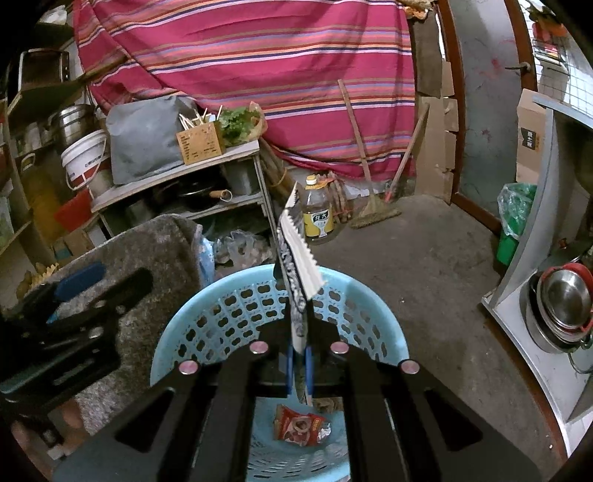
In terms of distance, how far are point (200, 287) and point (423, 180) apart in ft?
4.953

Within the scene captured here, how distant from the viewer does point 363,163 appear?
3.914ft

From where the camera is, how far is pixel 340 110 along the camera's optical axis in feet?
3.506

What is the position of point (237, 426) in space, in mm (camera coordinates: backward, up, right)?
(-43, -47, -16)

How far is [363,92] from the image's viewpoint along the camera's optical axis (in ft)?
3.359

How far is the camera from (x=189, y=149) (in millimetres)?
710

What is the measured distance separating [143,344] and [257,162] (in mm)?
677

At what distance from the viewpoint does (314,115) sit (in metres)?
1.066

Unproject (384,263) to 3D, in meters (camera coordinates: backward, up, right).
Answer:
(-0.971, -0.086, 0.389)

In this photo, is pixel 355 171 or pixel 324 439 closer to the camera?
pixel 324 439

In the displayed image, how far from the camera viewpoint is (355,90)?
1.017m

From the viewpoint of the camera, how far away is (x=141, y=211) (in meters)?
0.845

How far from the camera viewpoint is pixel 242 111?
827 mm

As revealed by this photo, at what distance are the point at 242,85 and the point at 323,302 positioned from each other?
1.073 m

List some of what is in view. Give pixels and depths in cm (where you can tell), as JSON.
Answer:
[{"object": "blue basket", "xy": [208, 319], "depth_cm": 25.9}, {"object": "black-and-white packet", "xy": [297, 266]}]

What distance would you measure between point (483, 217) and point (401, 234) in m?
0.594

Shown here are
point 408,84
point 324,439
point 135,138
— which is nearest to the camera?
point 324,439

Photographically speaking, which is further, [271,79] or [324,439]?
[271,79]
